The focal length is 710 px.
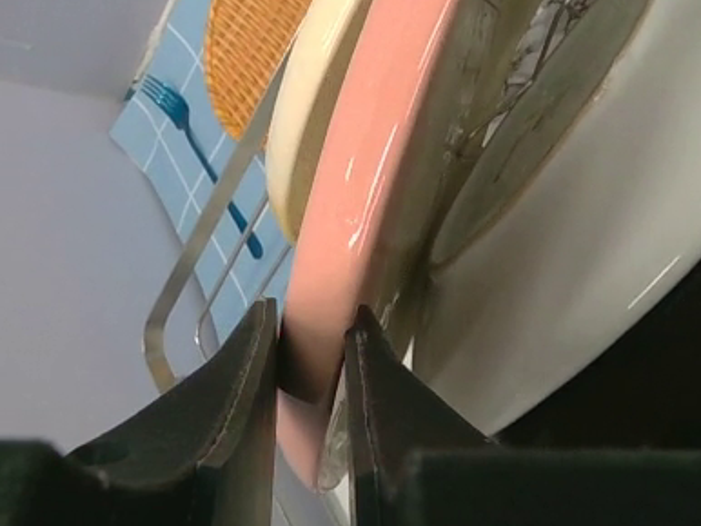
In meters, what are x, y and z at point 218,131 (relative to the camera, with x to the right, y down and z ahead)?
(-0.107, -0.107, 0.572)

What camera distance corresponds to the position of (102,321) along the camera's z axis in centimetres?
52.1

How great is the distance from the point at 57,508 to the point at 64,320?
1.643 feet

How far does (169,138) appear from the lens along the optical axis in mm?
628

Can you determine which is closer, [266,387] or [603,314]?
[266,387]

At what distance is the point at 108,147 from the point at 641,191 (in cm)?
60.1

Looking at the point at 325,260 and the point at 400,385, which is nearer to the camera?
the point at 400,385

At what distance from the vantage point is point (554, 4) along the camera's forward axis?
360mm

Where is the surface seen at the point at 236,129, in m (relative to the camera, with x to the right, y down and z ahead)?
(-0.084, -0.098, 0.520)

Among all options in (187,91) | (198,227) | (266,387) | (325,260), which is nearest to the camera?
(266,387)

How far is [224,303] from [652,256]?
1.487 ft

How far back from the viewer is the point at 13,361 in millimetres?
458

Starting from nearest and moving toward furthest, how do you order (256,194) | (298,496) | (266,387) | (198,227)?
(266,387), (198,227), (298,496), (256,194)

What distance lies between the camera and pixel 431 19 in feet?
0.387

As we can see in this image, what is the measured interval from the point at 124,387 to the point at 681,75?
0.428 meters

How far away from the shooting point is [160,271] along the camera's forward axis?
0.592 metres

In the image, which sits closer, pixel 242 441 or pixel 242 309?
pixel 242 441

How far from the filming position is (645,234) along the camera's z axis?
0.480 ft

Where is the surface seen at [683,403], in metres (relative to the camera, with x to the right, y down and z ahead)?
(0.063, 0.027, 0.136)

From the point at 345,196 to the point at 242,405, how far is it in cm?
4.7

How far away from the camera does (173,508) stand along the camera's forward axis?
0.051 m

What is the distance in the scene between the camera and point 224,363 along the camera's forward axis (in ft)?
0.351

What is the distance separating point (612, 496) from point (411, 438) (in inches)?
1.90
